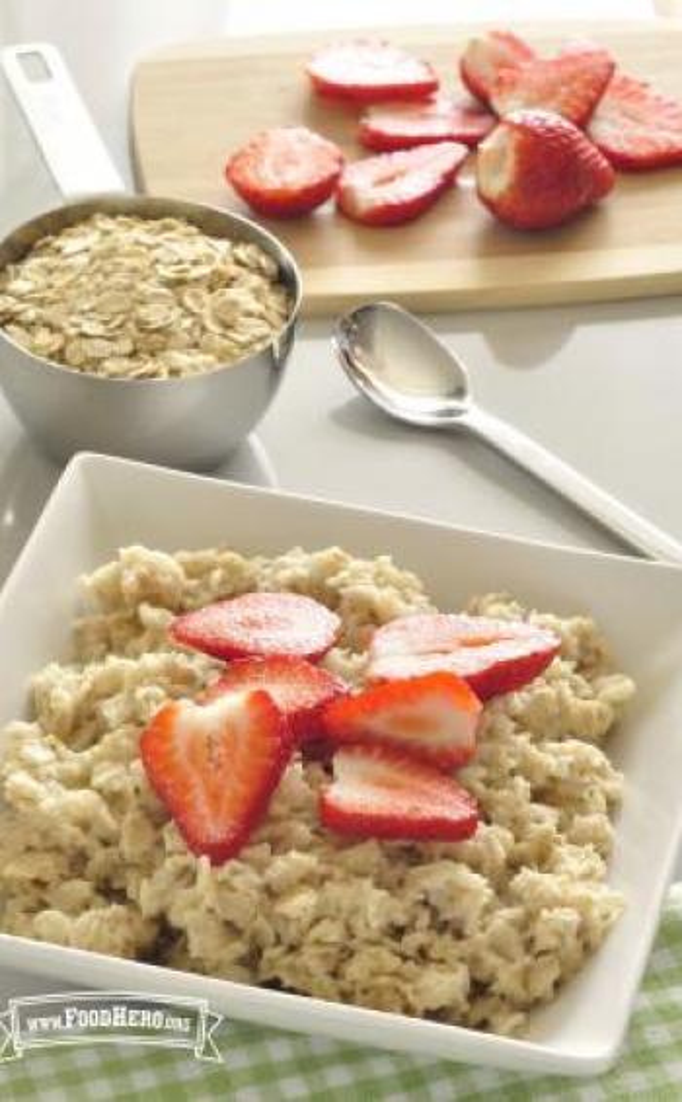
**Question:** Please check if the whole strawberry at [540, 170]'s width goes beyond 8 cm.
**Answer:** no

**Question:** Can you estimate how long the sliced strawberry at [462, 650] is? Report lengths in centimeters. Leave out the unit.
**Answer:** 3.9

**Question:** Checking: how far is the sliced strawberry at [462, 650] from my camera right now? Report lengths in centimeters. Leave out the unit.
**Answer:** 70.1

